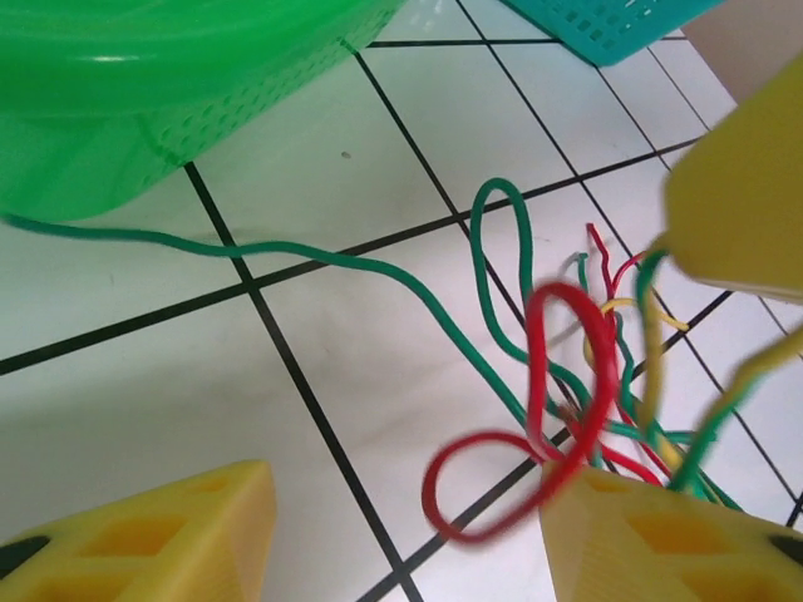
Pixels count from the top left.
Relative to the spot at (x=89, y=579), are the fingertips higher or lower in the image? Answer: higher
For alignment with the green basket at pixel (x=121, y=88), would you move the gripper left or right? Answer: left
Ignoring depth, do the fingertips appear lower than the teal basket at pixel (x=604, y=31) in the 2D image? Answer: yes
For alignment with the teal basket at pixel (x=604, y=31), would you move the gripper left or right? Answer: right
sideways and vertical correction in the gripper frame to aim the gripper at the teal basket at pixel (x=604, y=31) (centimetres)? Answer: right by 12.9 cm; up by 8.8 cm
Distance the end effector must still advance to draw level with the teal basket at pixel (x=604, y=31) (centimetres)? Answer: ~29.4 cm
